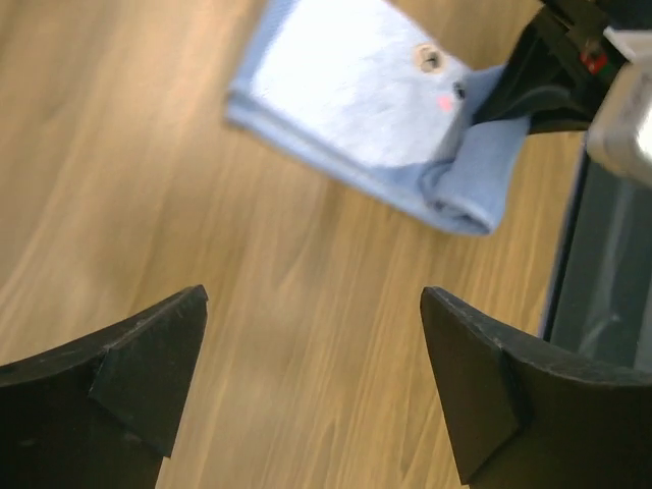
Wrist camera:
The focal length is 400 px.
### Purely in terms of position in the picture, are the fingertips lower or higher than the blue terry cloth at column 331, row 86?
lower

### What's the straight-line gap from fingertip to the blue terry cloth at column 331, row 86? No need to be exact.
18 cm

